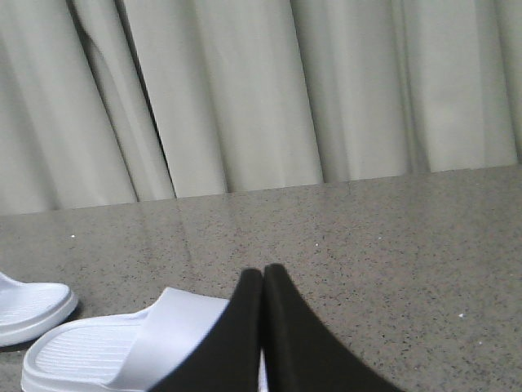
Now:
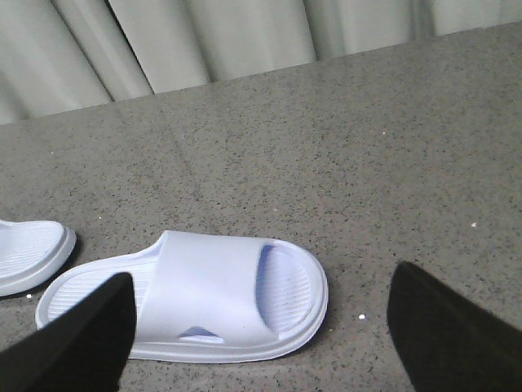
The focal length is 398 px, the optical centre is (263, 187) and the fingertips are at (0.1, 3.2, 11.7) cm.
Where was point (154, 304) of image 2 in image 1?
[140, 350]
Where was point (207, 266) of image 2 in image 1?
[200, 318]
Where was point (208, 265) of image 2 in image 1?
[200, 317]
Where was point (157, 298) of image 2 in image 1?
[145, 345]
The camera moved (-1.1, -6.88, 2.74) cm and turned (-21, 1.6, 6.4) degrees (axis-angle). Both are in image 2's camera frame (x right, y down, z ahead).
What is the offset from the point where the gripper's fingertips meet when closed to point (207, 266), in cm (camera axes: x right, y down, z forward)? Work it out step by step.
Same point in image 1: (200, 318)
Lens distortion: small
With the camera's turn undone = (200, 318) rotated by (21, -1.6, -6.4) degrees = (198, 175)
Shift in y = 175 - 266 = -91 px
Pixels from centre = 175 - 187 = -12 px
Depth = (focal length * move down - pixels from centre * move ahead) / shift = (398 * (-6.88) - (-12) * 2.74) / (-91) = (-2738.24 - (-32.88)) / (-91) = -2705.36 / (-91) = 29.7 cm
Right of the camera = (x - centre x) * depth / focal length = (207 - 263) * 29.7 / 398 = -4.2 cm
Down from the camera = (y - centre y) * depth / focal length = (266 - 187) * 29.7 / 398 = 5.9 cm
From the fingertips = (right, down, depth) - fingertips = (-4.2, 5.9, 29.7) - (0.1, 3.2, 11.7) = (-4.3, 2.7, 18.0) cm
Would closing now pinch that exact spot? no
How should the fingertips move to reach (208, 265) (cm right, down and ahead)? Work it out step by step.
Same point in image 1: (200, 317)
Lens distortion: small
With the camera's turn undone = (200, 317) rotated by (21, -1.6, -6.4) degrees = (198, 174)
Shift in y = 174 - 265 = -91 px
Pixels from centre = 174 - 187 = -13 px
Depth = (focal length * move down - pixels from centre * move ahead) / shift = (398 * (-6.88) - (-13) * 2.74) / (-91) = (-2738.24 - (-35.62)) / (-91) = -2702.62 / (-91) = 29.7 cm
Right of the camera = (x - centre x) * depth / focal length = (208 - 263) * 29.7 / 398 = -4.1 cm
Down from the camera = (y - centre y) * depth / focal length = (265 - 187) * 29.7 / 398 = 5.8 cm
From the fingertips = (right, down, depth) - fingertips = (-4.1, 5.8, 29.7) - (0.1, 3.2, 11.7) = (-4.2, 2.6, 18.0) cm
Would closing now pinch that exact spot? no
